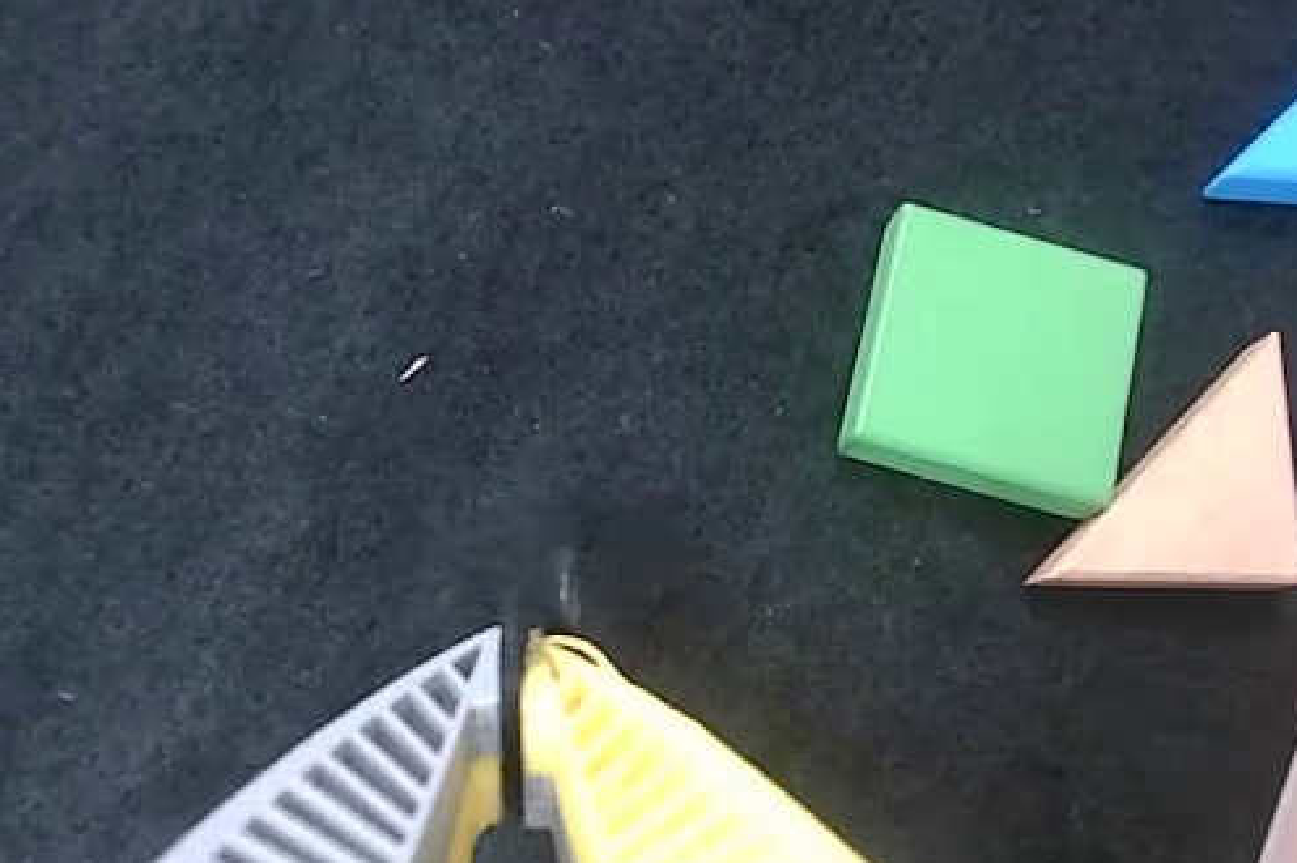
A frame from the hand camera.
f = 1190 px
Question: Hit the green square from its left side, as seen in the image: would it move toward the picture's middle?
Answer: no

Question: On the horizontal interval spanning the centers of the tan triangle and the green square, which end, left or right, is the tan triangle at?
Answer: right

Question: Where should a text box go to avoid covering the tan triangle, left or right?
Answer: left

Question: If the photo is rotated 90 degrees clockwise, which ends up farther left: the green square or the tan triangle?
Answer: the tan triangle

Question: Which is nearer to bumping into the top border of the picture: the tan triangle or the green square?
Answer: the green square

